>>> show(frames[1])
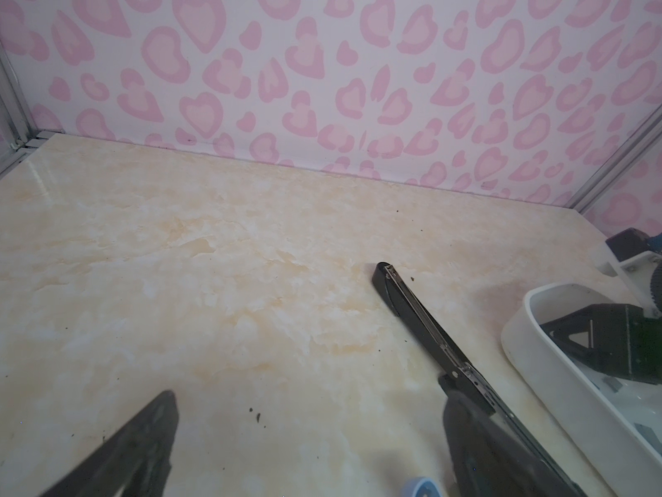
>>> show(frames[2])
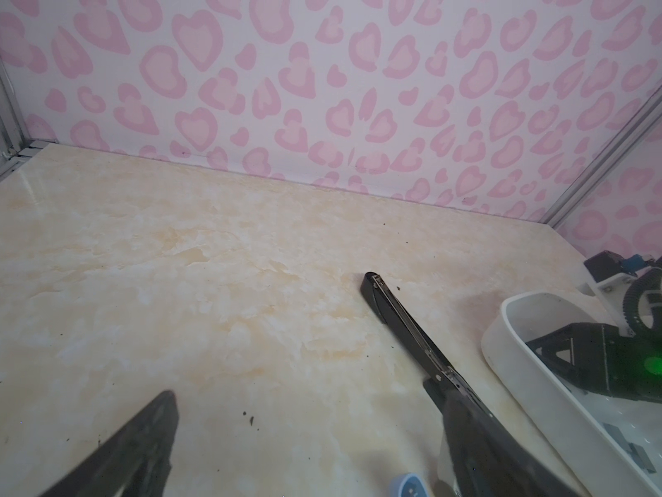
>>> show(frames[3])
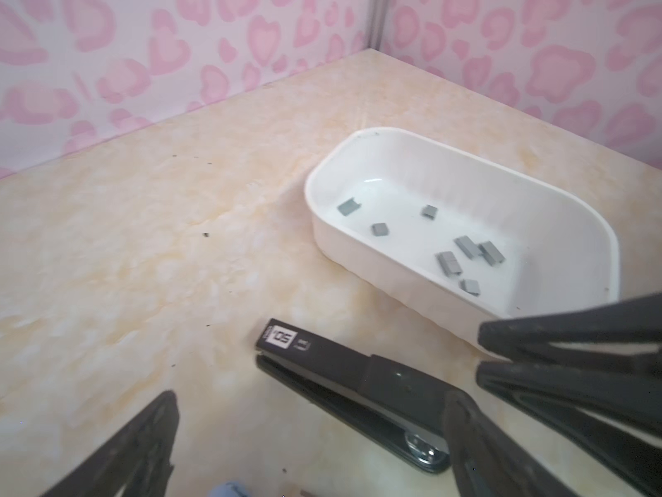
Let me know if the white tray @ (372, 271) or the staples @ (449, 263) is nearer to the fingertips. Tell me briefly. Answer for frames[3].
Looks like the white tray.

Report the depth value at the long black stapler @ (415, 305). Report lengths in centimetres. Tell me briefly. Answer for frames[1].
Looks like 32.9 centimetres.

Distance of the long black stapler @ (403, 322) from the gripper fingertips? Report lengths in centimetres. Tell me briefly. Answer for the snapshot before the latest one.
Around 27.2 centimetres, I'd say.

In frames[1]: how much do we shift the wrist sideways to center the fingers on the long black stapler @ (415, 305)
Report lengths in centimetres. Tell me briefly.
13.1 centimetres to the right.

